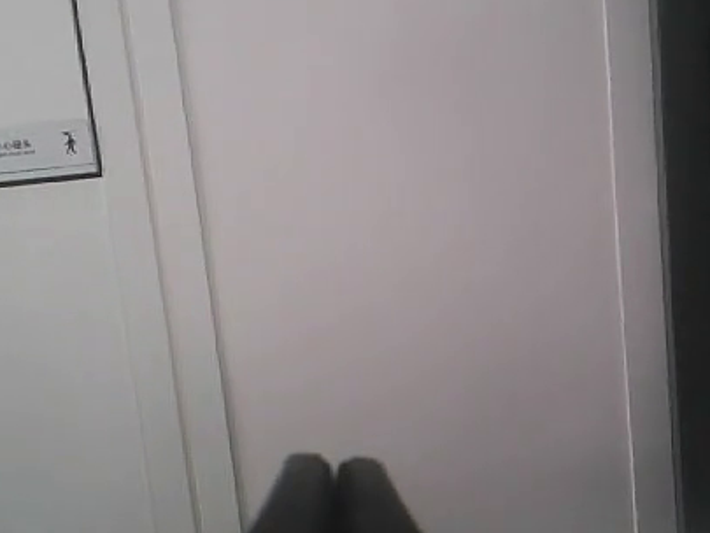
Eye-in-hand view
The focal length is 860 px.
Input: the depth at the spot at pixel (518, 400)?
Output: 40.7 inches
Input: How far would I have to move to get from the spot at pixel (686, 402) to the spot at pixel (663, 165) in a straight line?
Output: 10.8 inches
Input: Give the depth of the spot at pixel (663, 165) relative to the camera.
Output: 38.3 inches
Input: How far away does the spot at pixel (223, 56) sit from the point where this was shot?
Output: 38.1 inches
